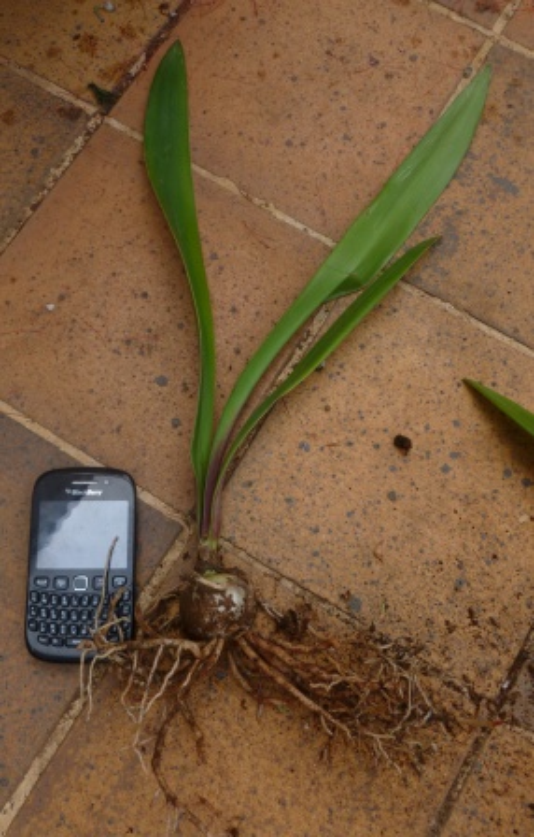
| larger item between the plant with roots located at column 221, row 593 and the long green leaf located at column 182, row 226 | the plant with roots |
| true length of the smartphone located at column 81, row 559 | 10.9 cm |
| the phone screen located at column 83, row 535 aperture needed | 5.1 cm |
